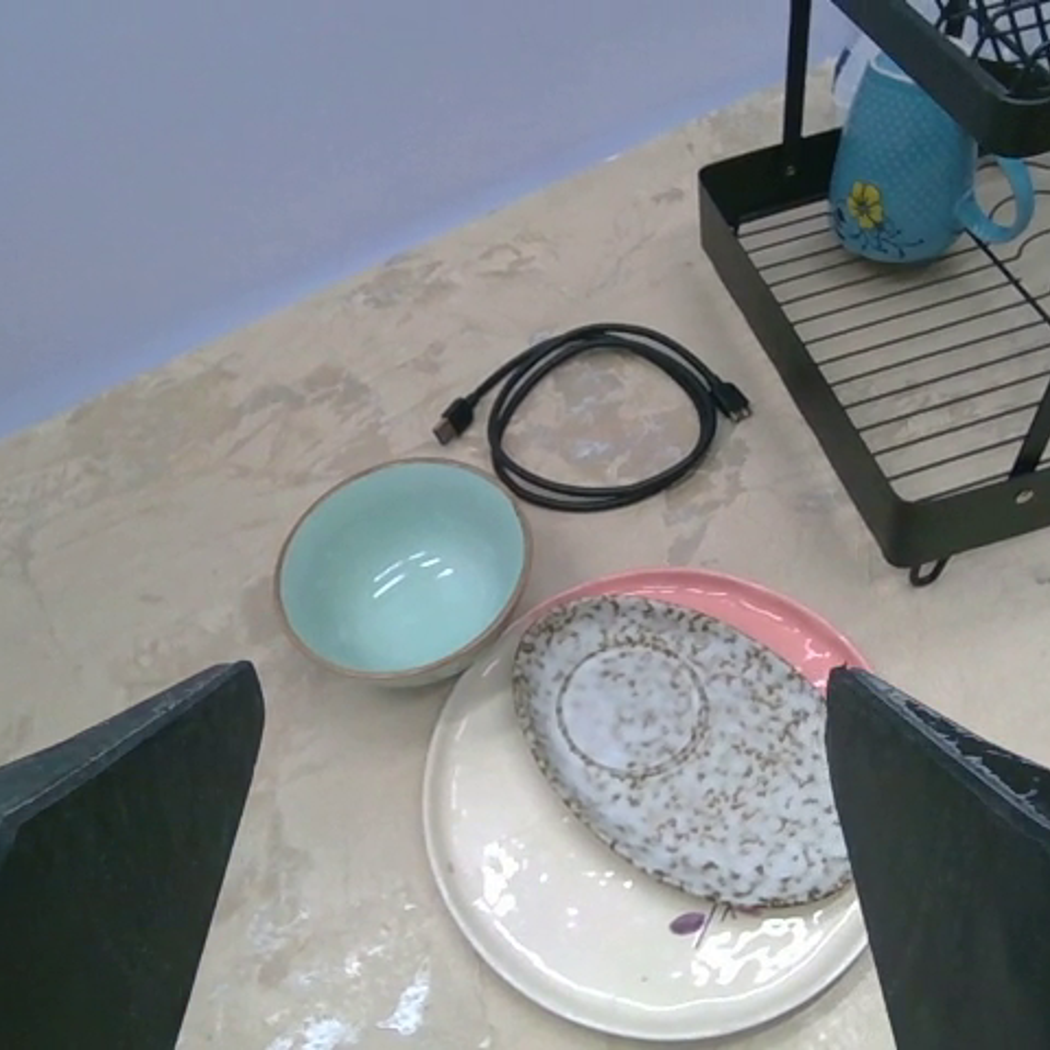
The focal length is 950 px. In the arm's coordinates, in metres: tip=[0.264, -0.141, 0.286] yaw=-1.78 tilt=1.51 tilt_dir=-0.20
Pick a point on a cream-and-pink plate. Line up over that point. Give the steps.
Cream-and-pink plate: at (652, 963)
Where the gripper would land: (658, 1032)
Gap right in the image ≈ -0.001 m
Gap up in the image ≈ 0.022 m
Image right, in the arm's axes = (cos(yaw), sin(yaw)) = (cos(-1.78), sin(-1.78)) = (-0.208, -0.978)
Image up, in the arm's axes = (-sin(yaw), cos(yaw)) = (0.978, -0.208)
Move = gap right · image right + gap up · image up = -0.001 · (-0.208, -0.978) + 0.022 · (0.978, -0.208) = (0.022, -0.004) m
Goal = tip + move = (0.264, -0.141) + (0.022, -0.004) = (0.286, -0.145) m
Distance to move = √(0.022² + (-0.004)²) = 0.022 m
Lined up before the move (within 0.02 m)? 0.022 ≥ 0.02, so no
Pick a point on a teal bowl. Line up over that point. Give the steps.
Teal bowl: at (401, 563)
Where the gripper would land: (658, 1032)
Gap right in the image ≈ -0.114 m
Gap up in the image ≈ 0.205 m
Image right, in the arm's axes = (cos(yaw), sin(yaw)) = (cos(-1.78), sin(-1.78)) = (-0.208, -0.978)
Image up, in the arm's axes = (-sin(yaw), cos(yaw)) = (0.978, -0.208)
Move = gap right · image right + gap up · image up = -0.114 · (-0.208, -0.978) + 0.205 · (0.978, -0.208) = (0.224, 0.069) m
Goal = tip + move = (0.264, -0.141) + (0.224, 0.069) = (0.488, -0.072) m
Distance to move = √(0.224² + 0.069²) = 0.234 m
Lined up before the move (within 0.02 m)? 0.234 ≥ 0.02, so no
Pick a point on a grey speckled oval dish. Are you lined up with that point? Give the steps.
Grey speckled oval dish: at (672, 720)
Where the gripper would land: (658, 1032)
Gap right in the image ≈ 0.013 m
Gap up in the image ≈ 0.121 m
Image right, in the arm's axes = (cos(yaw), sin(yaw)) = (cos(-1.78), sin(-1.78)) = (-0.208, -0.978)
Image up, in the arm's axes = (-sin(yaw), cos(yaw)) = (0.978, -0.208)
Move = gap right · image right + gap up · image up = 0.013 · (-0.208, -0.978) + 0.121 · (0.978, -0.208) = (0.116, -0.038) m
Goal = tip + move = (0.264, -0.141) + (0.116, -0.038) = (0.380, -0.179) m
Distance to move = √(0.116² + (-0.038)²) = 0.122 m
Lined up (within 0.02 m)? 0.122 ≥ 0.02, so no
